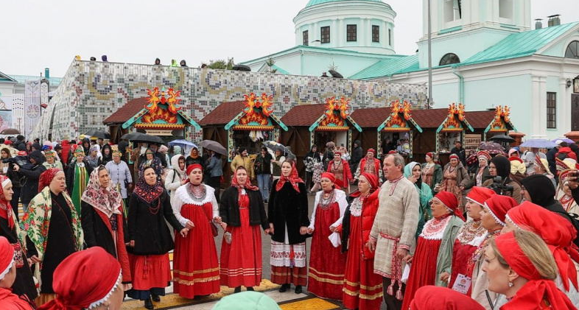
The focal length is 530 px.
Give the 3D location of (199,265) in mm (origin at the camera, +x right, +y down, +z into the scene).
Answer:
(-1052, 1299, 6257)

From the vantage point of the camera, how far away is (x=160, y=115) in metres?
15.8

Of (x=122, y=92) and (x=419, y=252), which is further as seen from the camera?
(x=122, y=92)

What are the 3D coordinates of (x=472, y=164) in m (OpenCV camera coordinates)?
(5.08, 0.27, 14.74)

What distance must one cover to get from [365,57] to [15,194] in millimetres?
33225

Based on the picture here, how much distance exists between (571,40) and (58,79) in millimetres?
55615

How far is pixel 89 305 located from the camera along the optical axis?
8.98 ft

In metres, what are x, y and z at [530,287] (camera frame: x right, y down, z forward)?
(1.20, 0.66, 2.64)

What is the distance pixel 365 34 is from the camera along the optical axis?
41.4m

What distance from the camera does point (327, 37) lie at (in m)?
42.5

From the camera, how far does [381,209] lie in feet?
18.4

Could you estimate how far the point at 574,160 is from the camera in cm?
896

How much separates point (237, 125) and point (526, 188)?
12.6 m

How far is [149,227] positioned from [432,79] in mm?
29144

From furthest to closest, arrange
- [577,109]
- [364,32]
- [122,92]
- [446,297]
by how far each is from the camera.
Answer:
[364,32], [577,109], [122,92], [446,297]

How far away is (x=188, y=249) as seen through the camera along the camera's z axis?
20.6 feet

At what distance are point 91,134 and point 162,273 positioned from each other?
12.3 meters

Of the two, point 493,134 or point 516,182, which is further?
point 493,134

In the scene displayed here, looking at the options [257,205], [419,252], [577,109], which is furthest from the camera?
[577,109]

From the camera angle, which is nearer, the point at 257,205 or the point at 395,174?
the point at 395,174

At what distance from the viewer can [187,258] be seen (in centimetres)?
629

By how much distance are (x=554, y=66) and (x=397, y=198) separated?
27.1 m

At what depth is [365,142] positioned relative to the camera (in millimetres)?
20661
